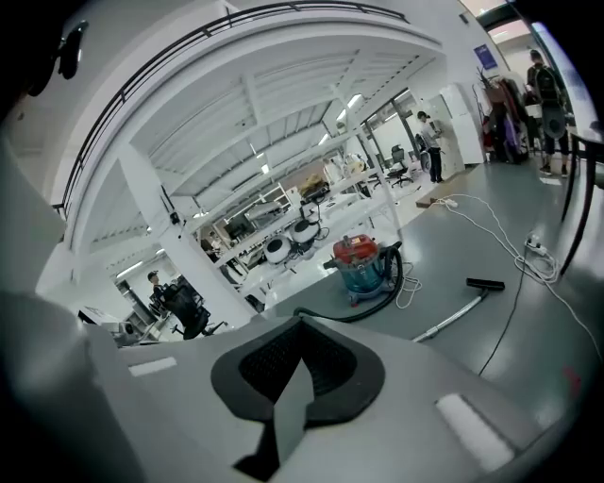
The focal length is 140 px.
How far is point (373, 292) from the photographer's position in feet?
3.03

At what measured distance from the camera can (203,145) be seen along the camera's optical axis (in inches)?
82.84

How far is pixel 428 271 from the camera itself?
0.86m

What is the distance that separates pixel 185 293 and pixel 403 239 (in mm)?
3367

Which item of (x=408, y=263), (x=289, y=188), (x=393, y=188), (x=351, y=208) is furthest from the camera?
(x=289, y=188)

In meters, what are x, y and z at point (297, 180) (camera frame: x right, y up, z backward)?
(-0.168, 2.668, -5.672)

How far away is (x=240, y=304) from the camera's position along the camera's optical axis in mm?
1470

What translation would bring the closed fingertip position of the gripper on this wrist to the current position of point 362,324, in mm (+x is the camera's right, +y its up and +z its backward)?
(421, -488, -744)

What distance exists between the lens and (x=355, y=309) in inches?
38.51

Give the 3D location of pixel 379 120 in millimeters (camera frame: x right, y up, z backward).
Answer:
(2804, 4463, -3784)

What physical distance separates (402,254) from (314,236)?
87.7cm

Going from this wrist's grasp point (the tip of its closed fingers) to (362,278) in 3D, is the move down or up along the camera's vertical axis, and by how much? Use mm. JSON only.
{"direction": "down", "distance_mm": 182}

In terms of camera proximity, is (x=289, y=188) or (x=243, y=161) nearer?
(x=243, y=161)

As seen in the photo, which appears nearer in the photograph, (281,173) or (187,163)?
(281,173)

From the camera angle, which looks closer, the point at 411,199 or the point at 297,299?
the point at 297,299

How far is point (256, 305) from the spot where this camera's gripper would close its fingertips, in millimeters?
2117

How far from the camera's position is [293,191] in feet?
18.12

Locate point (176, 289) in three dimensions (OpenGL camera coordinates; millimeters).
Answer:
(-2233, -804, -2012)

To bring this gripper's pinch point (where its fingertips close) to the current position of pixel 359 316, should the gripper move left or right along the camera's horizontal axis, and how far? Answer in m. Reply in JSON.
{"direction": "right", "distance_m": 0.405}

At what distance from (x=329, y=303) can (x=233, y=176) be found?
5319 mm

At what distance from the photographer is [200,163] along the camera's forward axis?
1.06 metres

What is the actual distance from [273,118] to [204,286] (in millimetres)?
1789

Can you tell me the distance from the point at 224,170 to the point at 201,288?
4.607 ft

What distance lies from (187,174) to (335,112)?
3945mm

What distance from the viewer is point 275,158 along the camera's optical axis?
4.57m

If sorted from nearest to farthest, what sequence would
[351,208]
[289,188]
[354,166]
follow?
[354,166], [351,208], [289,188]

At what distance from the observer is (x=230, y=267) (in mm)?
3504
